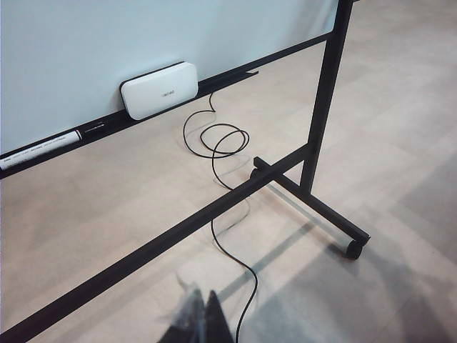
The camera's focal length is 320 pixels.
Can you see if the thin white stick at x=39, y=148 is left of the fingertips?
yes
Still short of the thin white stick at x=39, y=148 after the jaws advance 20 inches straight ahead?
no
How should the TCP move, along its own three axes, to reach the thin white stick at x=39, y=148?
left 10.4 inches, down 4.3 inches, forward 13.4 inches
